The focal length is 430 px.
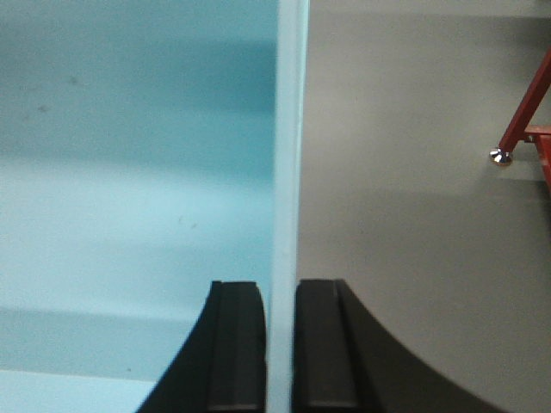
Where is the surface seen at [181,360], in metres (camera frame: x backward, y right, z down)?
(-0.083, -0.018, 0.032)

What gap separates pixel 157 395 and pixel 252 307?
3.0 cm

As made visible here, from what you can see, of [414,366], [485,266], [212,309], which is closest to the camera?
[414,366]

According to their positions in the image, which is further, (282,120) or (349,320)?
(282,120)

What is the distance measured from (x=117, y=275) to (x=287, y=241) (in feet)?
0.443

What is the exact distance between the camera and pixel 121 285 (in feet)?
0.711

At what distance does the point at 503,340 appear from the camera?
1050 mm

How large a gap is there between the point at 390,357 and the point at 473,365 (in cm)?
118.8

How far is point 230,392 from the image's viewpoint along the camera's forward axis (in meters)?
0.076

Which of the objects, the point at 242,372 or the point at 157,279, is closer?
the point at 242,372

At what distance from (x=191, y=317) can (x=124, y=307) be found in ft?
0.122

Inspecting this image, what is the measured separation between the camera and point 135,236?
0.214 metres

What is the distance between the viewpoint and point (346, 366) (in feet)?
0.278

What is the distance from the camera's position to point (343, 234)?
1118 mm

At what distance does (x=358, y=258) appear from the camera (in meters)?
1.063

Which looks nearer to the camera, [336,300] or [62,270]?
[336,300]

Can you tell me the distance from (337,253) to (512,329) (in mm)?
447

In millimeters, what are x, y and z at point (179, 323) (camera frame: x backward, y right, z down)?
(-231, -53, 71)

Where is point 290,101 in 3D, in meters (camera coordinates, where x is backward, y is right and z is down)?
(-0.114, 0.003, -0.024)

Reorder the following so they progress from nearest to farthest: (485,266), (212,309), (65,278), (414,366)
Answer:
(414,366) < (212,309) < (65,278) < (485,266)

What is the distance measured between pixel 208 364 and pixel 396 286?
0.997 meters

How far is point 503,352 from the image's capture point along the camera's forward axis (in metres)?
1.048

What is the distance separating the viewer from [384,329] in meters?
0.092
